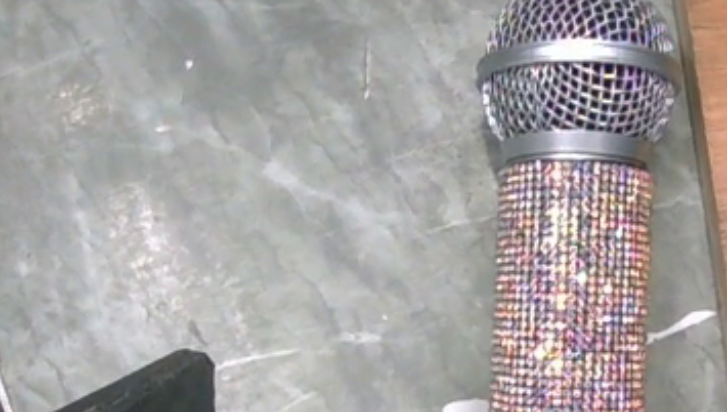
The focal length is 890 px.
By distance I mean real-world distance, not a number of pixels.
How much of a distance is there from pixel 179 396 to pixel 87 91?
15.7 cm

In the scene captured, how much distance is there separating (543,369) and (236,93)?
12.2 cm

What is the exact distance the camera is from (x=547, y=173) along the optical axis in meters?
0.21

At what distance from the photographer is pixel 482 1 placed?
0.851 feet

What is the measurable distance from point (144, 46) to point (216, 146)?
37 millimetres

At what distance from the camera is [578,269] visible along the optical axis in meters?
0.20

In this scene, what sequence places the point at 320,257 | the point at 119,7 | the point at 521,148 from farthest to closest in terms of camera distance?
the point at 119,7 > the point at 320,257 > the point at 521,148

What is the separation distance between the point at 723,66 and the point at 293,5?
0.12 metres

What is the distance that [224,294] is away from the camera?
0.26 metres

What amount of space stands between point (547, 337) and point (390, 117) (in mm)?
86

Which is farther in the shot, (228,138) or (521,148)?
(228,138)

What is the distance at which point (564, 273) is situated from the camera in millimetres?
204

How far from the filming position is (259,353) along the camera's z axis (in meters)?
0.25

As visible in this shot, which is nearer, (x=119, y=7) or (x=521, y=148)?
(x=521, y=148)

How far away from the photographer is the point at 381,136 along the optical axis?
0.26 metres

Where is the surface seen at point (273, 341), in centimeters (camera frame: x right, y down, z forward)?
(-2.4, 3.8, 25.3)

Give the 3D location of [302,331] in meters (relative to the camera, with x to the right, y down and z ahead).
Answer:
(-0.016, 0.035, 0.252)

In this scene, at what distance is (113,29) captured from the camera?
0.903ft

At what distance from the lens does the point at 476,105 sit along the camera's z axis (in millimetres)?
255

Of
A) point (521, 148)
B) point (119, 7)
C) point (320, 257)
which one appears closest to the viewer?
point (521, 148)

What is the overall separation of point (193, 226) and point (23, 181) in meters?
0.05

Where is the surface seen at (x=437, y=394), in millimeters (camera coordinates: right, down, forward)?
(21, 52, 244)
